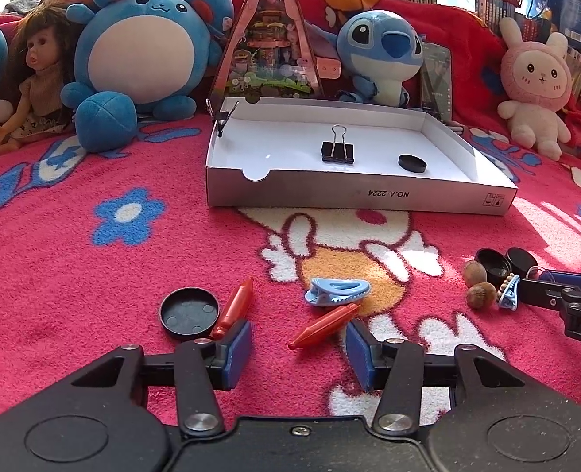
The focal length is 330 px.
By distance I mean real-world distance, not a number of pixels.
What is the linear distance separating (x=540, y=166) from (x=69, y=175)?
688mm

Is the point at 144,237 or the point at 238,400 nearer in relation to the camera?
the point at 238,400

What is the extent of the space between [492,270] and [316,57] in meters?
0.42

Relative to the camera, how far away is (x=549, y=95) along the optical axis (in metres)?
0.46

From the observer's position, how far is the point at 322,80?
1.579ft

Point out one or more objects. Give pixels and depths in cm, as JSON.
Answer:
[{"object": "black lid", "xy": [190, 313], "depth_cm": 16.9}, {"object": "red patterned blanket", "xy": [59, 277], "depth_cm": 18.0}, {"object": "white box", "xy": [360, 198], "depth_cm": 26.5}, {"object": "orange crayon", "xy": [325, 326], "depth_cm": 16.3}, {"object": "binder clip", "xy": [337, 147], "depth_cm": 33.9}, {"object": "doll", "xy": [41, 83], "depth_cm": 35.2}]

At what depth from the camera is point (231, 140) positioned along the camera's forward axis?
1.182 feet

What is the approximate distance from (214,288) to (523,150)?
58.1 cm

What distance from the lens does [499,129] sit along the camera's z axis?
0.55 m

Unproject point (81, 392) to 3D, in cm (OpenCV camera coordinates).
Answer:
(-5.0, 3.7, 6.1)

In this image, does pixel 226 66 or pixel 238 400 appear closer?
pixel 238 400

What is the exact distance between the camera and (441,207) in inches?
11.01

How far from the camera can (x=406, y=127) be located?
45.9cm

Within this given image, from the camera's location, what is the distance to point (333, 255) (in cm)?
22.4

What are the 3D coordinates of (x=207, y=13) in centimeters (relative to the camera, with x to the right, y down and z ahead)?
(-12.4, -32.9, 39.6)

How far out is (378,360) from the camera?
9.9cm

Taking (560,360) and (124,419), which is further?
(560,360)

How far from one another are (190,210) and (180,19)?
30.4 centimetres
